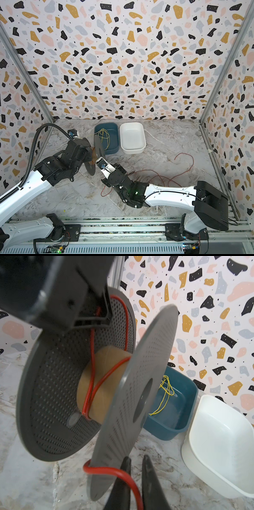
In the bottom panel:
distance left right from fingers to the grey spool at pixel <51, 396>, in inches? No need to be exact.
Left by 3 in
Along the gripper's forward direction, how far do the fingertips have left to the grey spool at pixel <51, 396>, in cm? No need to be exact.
About 4 cm
